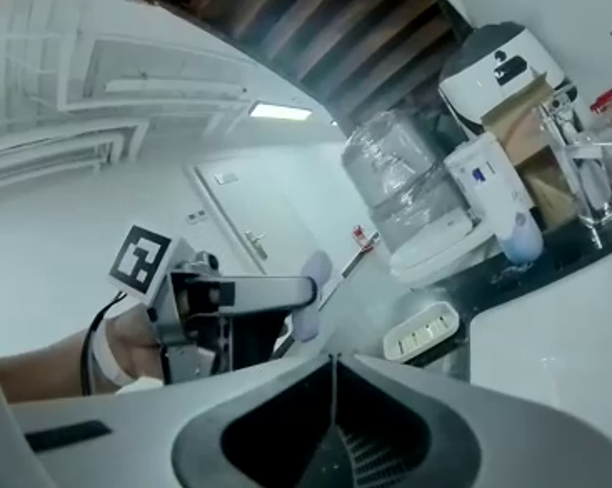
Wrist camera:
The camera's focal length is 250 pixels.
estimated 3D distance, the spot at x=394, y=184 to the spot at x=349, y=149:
0.34 metres
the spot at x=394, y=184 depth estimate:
1.29 metres
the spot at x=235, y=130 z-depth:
3.16 metres
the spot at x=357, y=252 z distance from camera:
3.81 metres
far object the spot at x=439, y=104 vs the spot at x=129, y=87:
The spot at x=439, y=104
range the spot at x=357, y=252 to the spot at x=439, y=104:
2.46 metres
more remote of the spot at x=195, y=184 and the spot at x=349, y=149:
The spot at x=195, y=184
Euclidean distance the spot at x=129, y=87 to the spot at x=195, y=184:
1.13 metres
